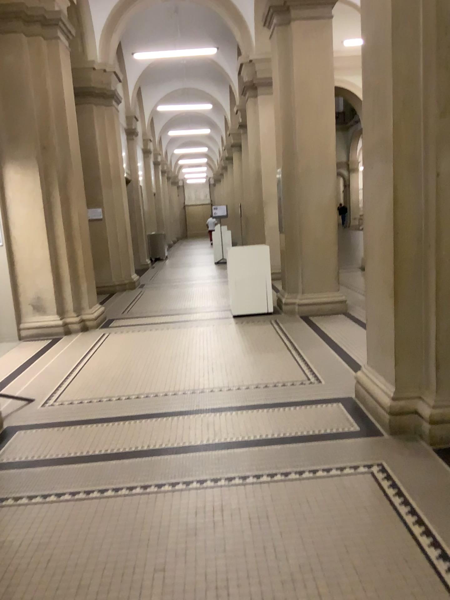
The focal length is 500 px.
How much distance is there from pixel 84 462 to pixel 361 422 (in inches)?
73.5

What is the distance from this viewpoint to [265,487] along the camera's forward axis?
270cm

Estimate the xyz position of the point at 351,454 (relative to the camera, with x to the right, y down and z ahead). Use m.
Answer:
(0.76, 0.94, 2.99)

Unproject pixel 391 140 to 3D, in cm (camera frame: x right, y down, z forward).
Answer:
(103, -98, 310)

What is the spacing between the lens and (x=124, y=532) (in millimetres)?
2406

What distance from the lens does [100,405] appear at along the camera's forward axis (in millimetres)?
4078

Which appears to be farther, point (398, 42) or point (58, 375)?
point (58, 375)

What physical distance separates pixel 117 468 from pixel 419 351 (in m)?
2.04

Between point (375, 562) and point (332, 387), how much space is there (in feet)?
6.93

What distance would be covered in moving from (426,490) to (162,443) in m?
1.65

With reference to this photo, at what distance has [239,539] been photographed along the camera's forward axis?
2.29 metres

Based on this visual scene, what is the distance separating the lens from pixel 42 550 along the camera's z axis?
7.56 feet

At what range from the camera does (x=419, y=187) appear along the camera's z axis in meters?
3.01

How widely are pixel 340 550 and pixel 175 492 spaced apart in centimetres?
95

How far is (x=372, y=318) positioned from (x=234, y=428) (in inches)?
50.1

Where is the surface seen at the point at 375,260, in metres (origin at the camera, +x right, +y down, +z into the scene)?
(1.04, -0.27, 3.45)

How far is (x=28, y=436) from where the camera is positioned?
3590mm

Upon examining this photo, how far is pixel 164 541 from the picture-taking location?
2311mm

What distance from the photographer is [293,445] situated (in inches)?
124
